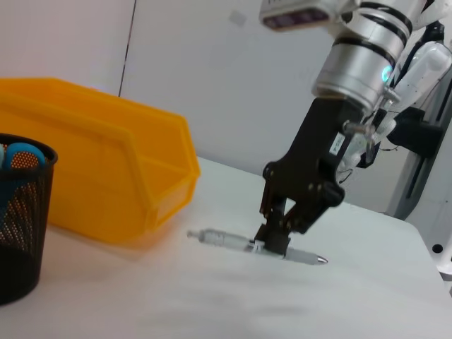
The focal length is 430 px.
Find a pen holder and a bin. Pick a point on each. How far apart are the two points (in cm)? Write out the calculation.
Pen holder: at (21, 212), depth ≈ 29.4 cm
Bin: at (92, 177), depth ≈ 40.0 cm
Gap in the image plane ≈ 2.8 cm
Depth gap = 40.0 - 29.4 = 10.6 cm
Straight-line distance = √(gap in the image plane² + depth gap²) = √(2.8² + 10.6²) = 11.0 cm
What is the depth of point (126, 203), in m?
0.397
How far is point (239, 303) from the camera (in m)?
0.381
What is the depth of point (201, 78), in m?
0.800
